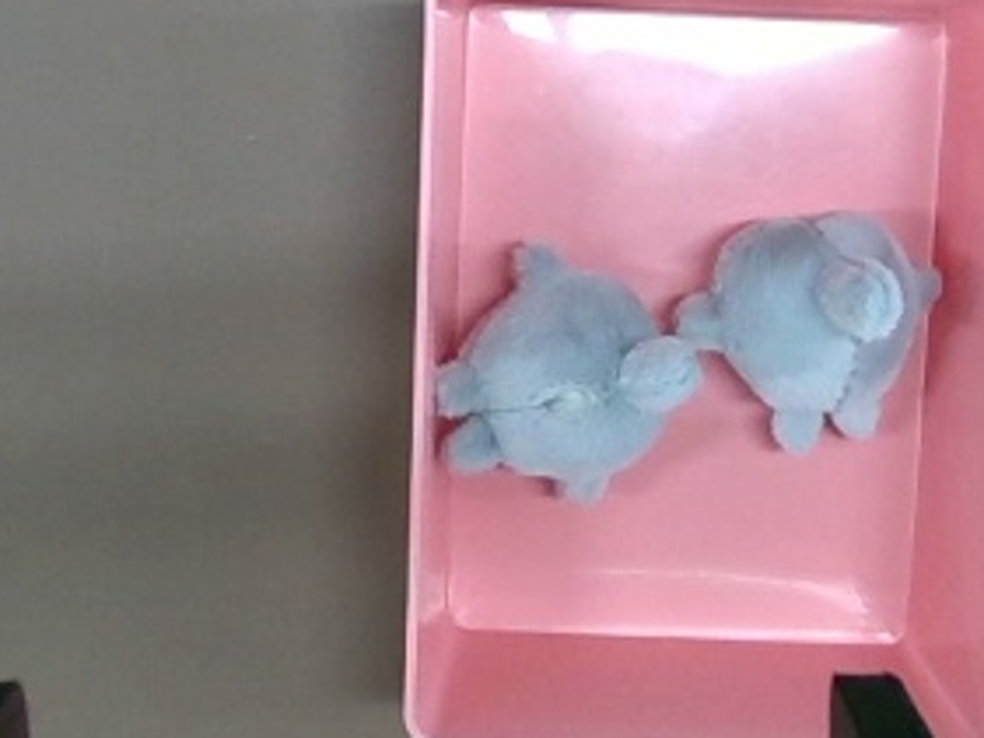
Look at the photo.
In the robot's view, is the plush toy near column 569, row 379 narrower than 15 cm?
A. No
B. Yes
B.
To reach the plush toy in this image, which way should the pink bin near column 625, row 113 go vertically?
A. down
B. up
A.
